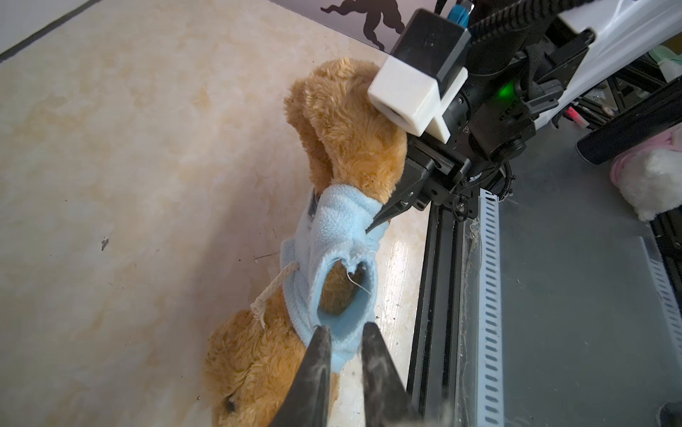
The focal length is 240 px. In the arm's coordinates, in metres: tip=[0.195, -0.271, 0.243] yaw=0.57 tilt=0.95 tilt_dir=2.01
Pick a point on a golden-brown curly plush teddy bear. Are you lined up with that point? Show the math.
Golden-brown curly plush teddy bear: at (353, 143)
Going straight down, the gripper lands at: (309, 337)
Gap right in the picture ≈ 0.009 m
Gap up in the picture ≈ 0.101 m
Picture right, in the arm's axes = (cos(yaw), sin(yaw)) = (cos(0.57), sin(0.57)) = (0.842, 0.540)
Picture up, in the arm's axes = (-sin(yaw), cos(yaw)) = (-0.540, 0.842)
Move = gap right · picture right + gap up · picture up = 0.009 · (0.842, 0.540) + 0.101 · (-0.540, 0.842) = (-0.047, 0.090) m
Goal = tip + move = (0.195, -0.271) + (-0.047, 0.090) = (0.148, -0.181) m
Distance to move = √((-0.047)² + 0.090²) = 0.102 m
Lined up (within 0.02 m)? 0.102 ≥ 0.02, so no
